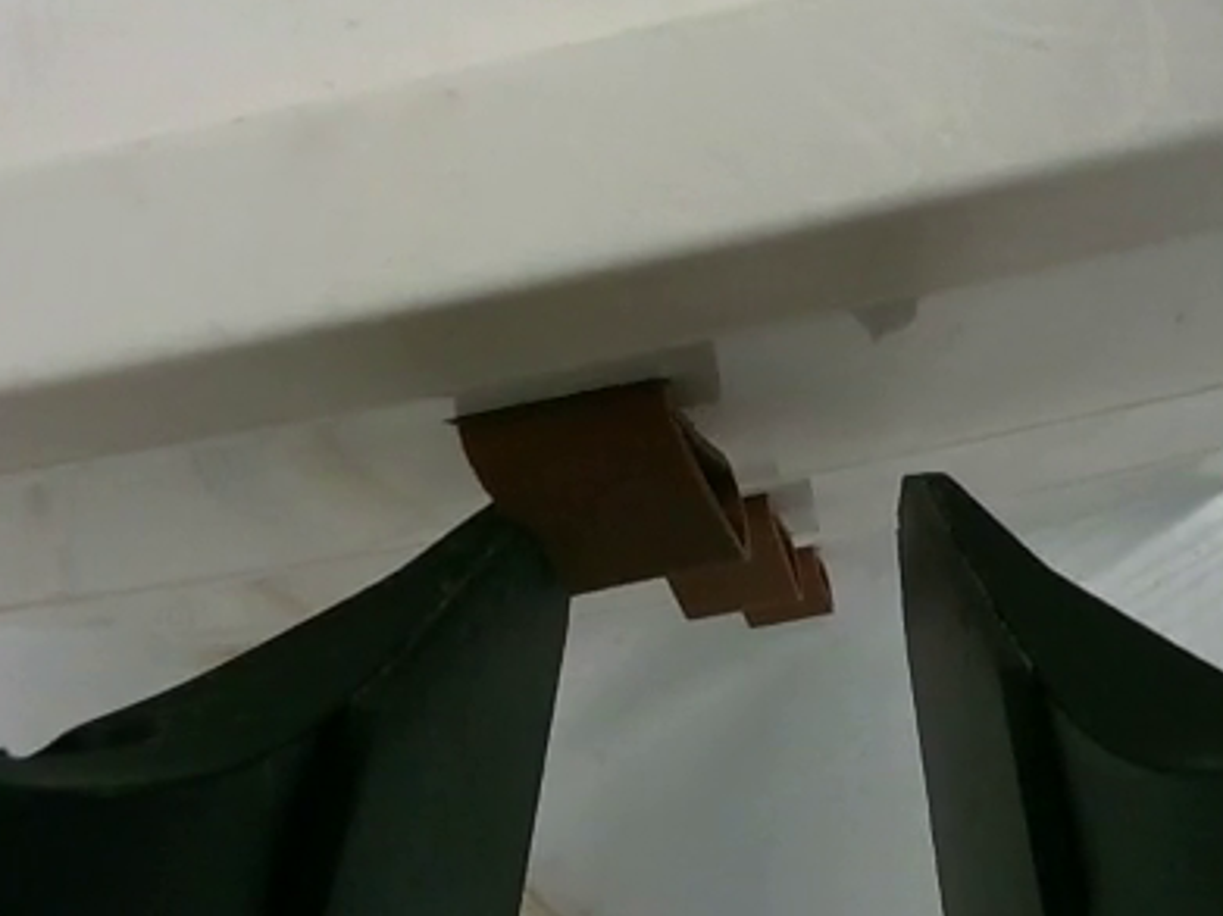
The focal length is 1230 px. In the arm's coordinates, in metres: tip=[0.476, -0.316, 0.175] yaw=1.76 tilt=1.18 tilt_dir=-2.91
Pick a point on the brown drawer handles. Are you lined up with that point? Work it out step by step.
Brown drawer handles: pixel (605, 483)
Going straight down, the gripper lands at: (730, 498)
Gap right in the picture ~ -0.008 m
Gap up in the picture ~ -0.004 m
Picture right, in the arm's axes = (cos(yaw), sin(yaw)) = (cos(1.76), sin(1.76)) = (-0.188, 0.982)
Picture up, in the arm's axes = (-sin(yaw), cos(yaw)) = (-0.982, -0.188)
Move = gap right * picture right + gap up * picture up = -0.008 * (-0.188, 0.982) + (-0.004) * (-0.982, -0.188) = (0.005, -0.007) m
New position = tip + move = (0.476, -0.316) + (0.005, -0.007) = (0.481, -0.323) m
Distance to move = sqrt(0.005**2 + (-0.007)**2) = 0.009 m
Lined up (within 0.02 m)? 0.009 < 0.02, so yes
